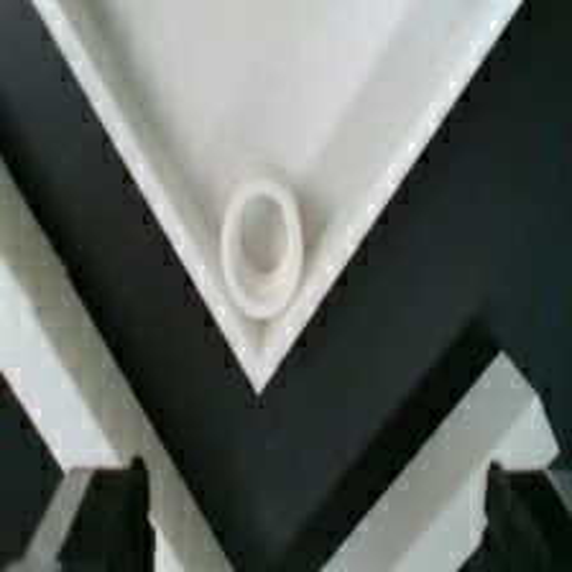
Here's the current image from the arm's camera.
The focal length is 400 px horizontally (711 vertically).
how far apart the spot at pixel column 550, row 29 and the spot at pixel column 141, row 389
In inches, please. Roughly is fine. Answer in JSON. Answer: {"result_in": 8}
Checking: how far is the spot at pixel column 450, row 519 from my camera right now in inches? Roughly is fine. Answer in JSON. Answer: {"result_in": 7}
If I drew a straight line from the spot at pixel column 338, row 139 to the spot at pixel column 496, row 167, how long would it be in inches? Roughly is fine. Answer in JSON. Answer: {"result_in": 3}
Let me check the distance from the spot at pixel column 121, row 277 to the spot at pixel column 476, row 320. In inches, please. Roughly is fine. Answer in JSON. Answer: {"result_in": 7}
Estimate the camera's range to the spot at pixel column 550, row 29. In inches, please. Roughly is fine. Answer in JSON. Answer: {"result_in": 7}
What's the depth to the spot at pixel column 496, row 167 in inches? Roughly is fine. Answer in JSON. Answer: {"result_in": 7}
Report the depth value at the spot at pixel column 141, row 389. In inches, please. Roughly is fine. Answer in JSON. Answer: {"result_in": 8}
